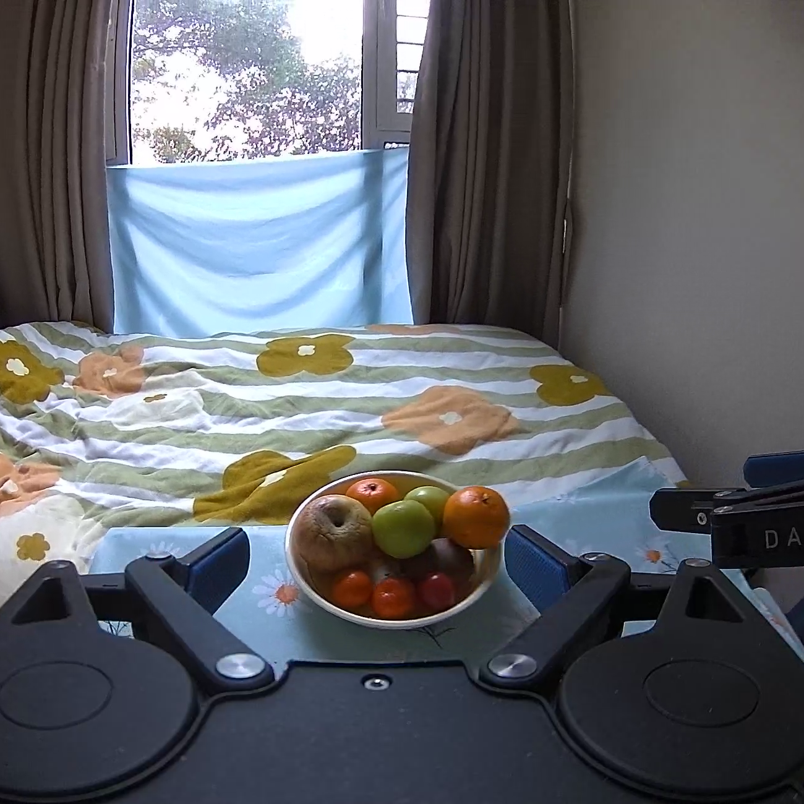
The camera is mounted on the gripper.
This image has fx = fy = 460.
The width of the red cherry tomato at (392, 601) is 0.036 metres.
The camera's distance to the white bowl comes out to 0.401 metres.
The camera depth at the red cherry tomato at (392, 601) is 0.361 metres.
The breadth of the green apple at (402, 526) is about 0.053 metres.
